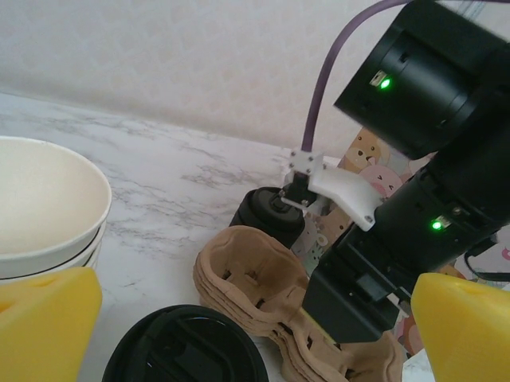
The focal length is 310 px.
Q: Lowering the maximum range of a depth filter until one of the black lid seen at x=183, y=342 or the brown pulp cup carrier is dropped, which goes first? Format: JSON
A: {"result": "the brown pulp cup carrier"}
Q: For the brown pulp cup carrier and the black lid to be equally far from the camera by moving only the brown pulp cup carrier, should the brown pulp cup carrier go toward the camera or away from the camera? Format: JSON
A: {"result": "toward the camera"}
